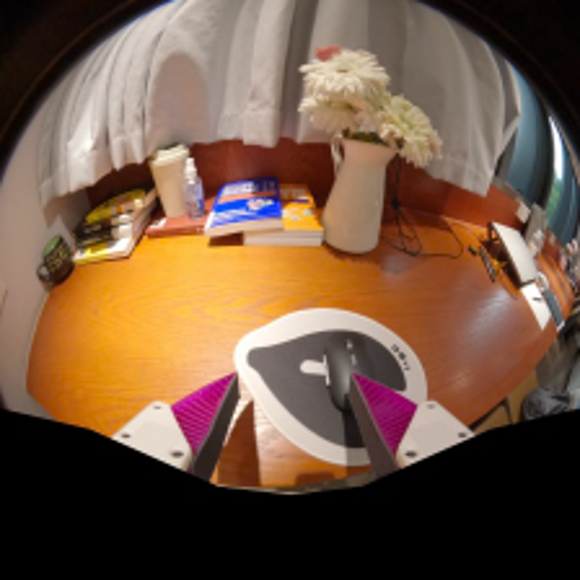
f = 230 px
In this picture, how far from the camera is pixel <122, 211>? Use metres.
0.38 m
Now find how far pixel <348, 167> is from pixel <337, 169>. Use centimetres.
8 cm
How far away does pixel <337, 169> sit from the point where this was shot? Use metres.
0.41 m
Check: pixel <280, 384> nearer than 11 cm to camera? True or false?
False
